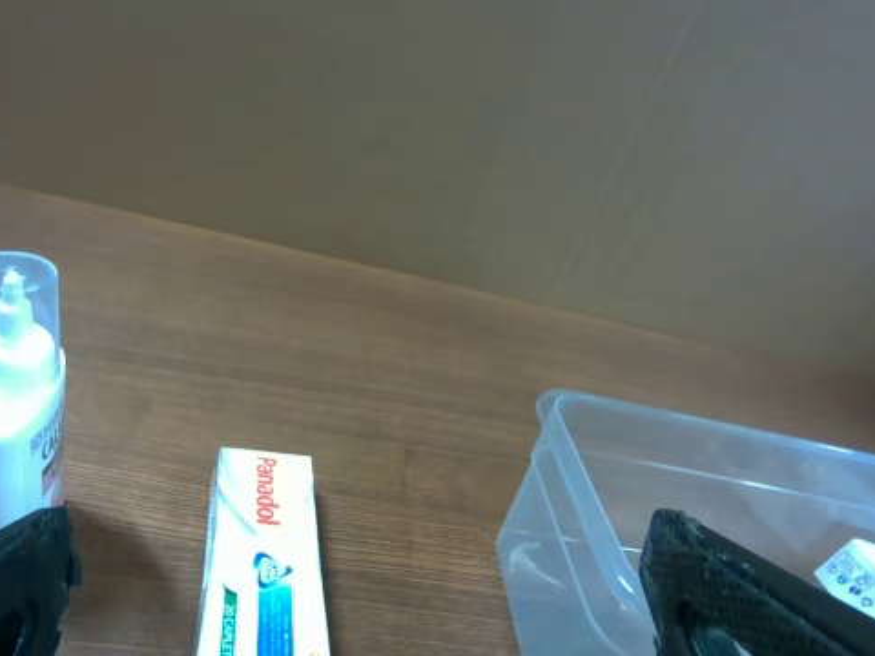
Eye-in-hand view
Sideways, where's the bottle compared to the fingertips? 0.118 m left
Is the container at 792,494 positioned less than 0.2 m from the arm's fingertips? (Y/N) N
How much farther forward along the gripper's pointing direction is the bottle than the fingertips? 0.098 m
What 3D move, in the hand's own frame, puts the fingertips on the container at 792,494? 0.241 m right, then 0.156 m down, then 0.185 m forward
